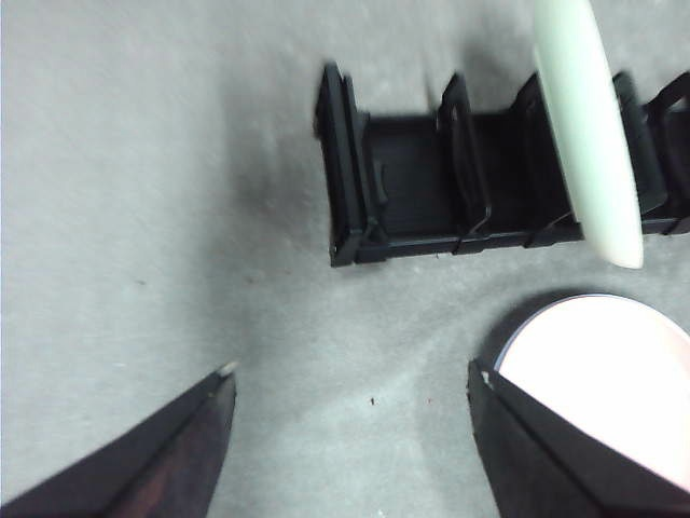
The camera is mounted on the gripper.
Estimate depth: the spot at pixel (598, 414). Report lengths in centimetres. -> 37.3
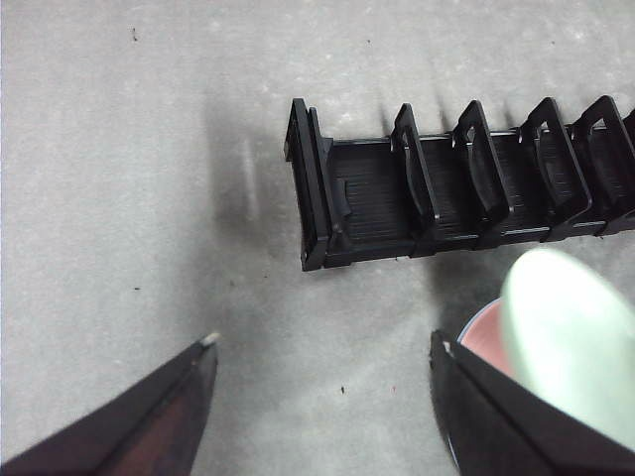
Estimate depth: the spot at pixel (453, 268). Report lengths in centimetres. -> 41.5
